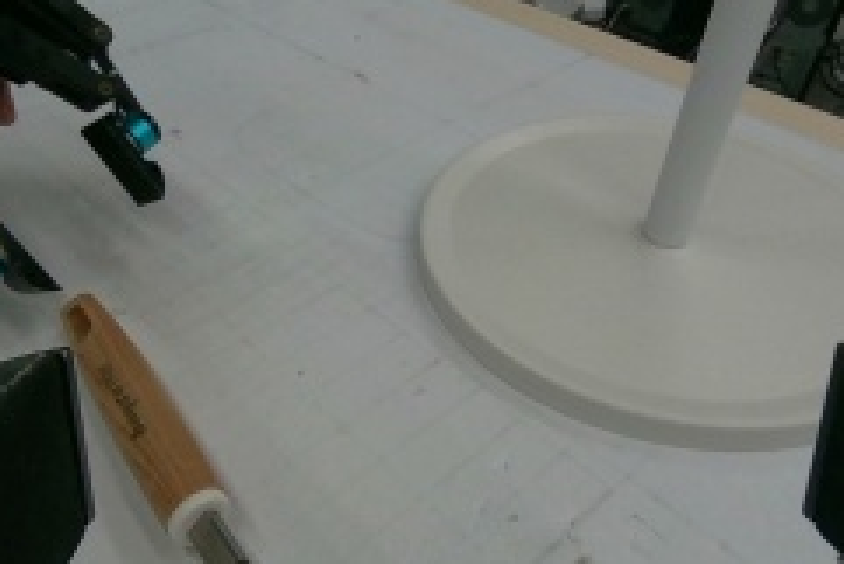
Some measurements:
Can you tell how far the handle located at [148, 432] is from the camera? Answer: Around 22.9 centimeters.
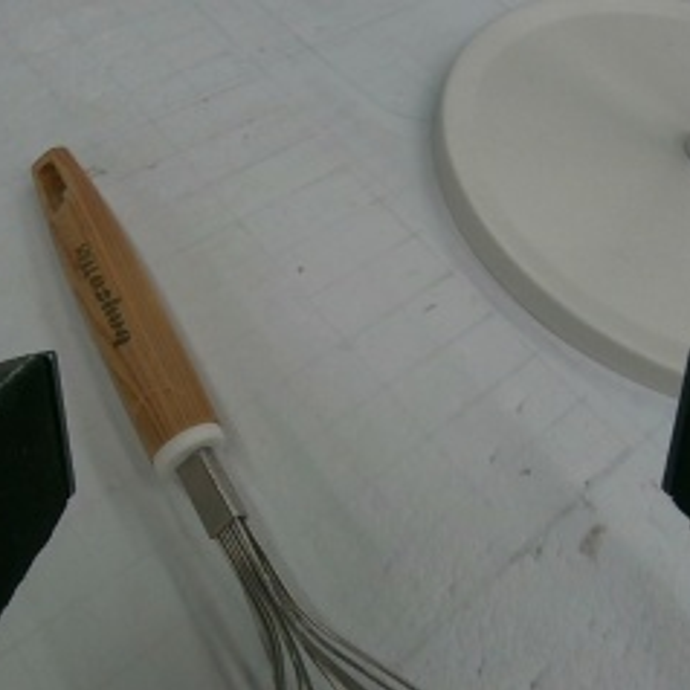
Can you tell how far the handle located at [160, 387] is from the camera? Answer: Around 15.6 centimeters.
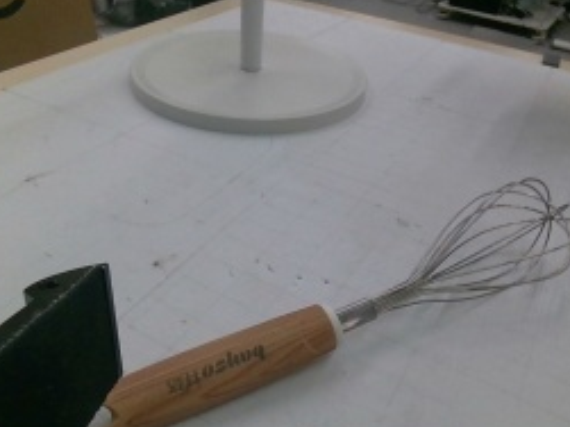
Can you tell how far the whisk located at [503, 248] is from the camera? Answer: Around 29.9 centimeters.
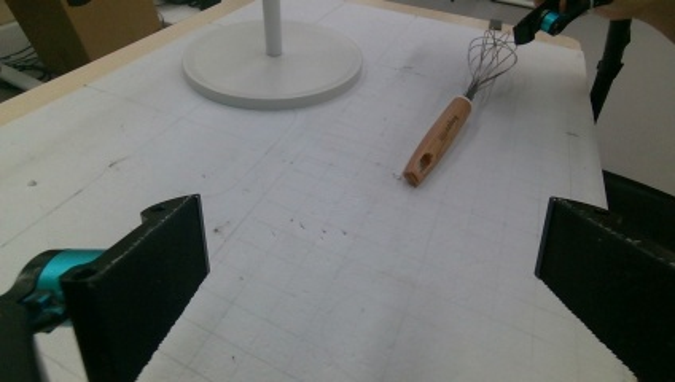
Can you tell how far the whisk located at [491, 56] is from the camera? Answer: Around 48.5 centimeters.
